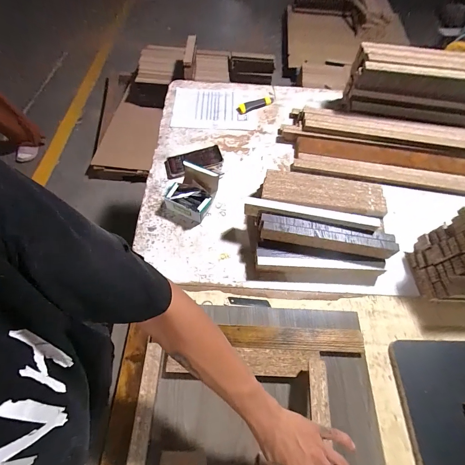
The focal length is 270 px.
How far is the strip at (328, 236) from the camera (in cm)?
64.7
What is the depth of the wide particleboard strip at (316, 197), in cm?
70.3
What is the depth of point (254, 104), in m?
0.96
